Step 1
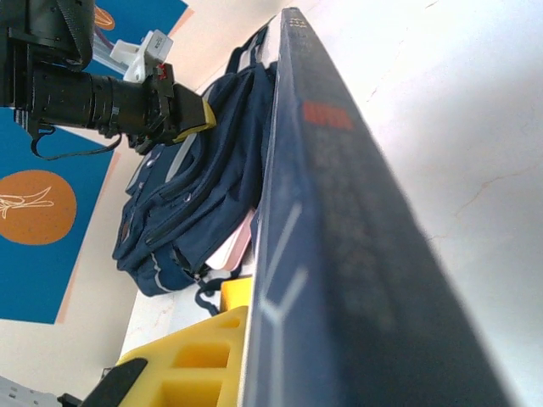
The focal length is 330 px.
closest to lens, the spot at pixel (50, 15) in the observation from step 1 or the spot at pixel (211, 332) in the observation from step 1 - the spot at pixel (211, 332) in the observation from step 1
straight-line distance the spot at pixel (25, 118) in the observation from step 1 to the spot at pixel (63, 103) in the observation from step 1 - 3.6 centimetres
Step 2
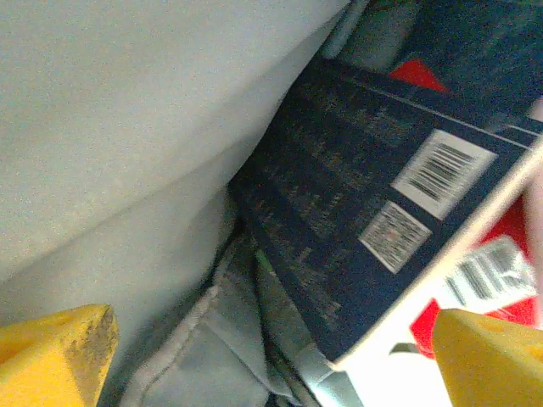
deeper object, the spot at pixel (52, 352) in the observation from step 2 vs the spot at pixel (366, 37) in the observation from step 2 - the spot at pixel (366, 37) in the observation from step 2
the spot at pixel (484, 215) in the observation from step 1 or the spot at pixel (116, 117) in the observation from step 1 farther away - the spot at pixel (116, 117) in the observation from step 1
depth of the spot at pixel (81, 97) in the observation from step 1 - 31.4 centimetres
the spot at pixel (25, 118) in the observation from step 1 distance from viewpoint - 30.2 centimetres
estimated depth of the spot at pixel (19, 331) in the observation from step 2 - 7.4 centimetres
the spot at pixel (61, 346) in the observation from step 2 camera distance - 7.2 centimetres
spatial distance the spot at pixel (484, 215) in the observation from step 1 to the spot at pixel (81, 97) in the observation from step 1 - 35.6 centimetres
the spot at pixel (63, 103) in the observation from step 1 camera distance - 30.6 centimetres
